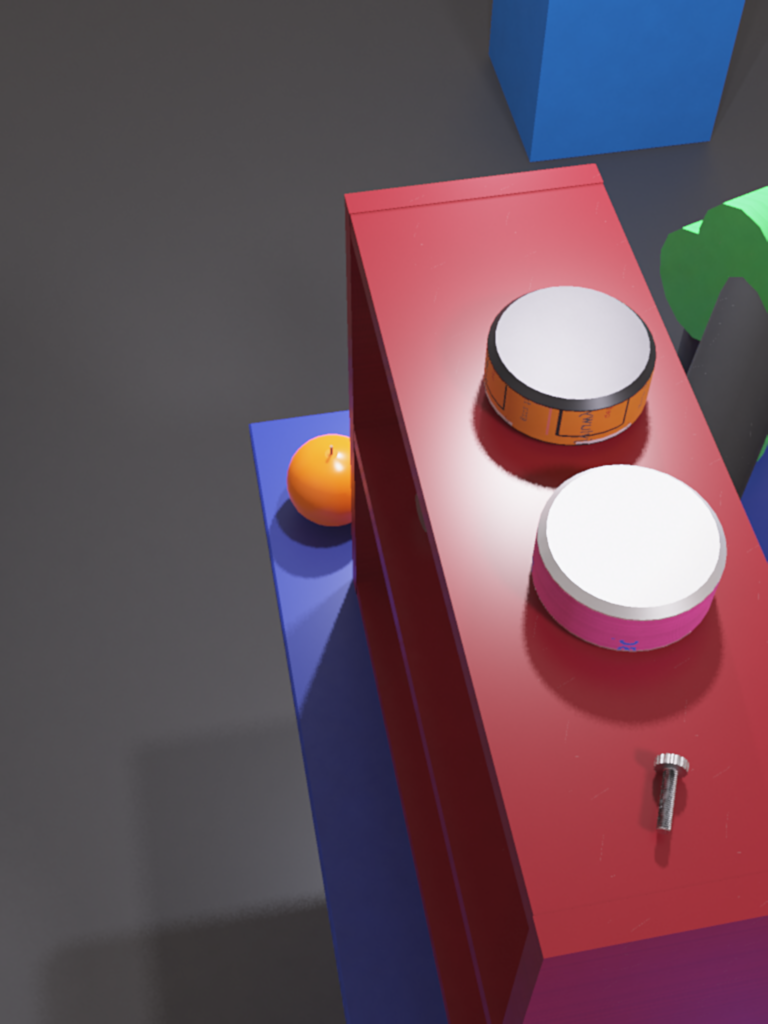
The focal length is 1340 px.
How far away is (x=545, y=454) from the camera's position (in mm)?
671

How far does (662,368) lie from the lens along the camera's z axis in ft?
2.31

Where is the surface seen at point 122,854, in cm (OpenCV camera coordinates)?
(-32.4, 42.5, 165.7)

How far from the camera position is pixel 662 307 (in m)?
2.22

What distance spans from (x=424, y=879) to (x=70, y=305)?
150.8cm

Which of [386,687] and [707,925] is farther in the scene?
[386,687]

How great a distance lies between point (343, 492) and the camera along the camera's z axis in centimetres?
109.4

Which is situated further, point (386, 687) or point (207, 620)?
point (207, 620)

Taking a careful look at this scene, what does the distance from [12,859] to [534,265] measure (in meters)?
1.20

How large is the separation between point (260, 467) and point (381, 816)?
1.131 feet

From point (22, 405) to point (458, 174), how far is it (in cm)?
89.1

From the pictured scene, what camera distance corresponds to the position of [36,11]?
2.70 metres

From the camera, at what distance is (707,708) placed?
58.7 centimetres

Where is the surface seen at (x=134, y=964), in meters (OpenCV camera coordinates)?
(-0.294, 0.534, 1.577)

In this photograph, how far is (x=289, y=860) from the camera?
5.425 feet

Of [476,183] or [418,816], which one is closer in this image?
[476,183]

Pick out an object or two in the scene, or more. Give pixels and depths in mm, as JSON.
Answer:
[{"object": "bolt", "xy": [670, 775], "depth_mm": 558}]

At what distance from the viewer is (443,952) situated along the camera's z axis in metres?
0.91
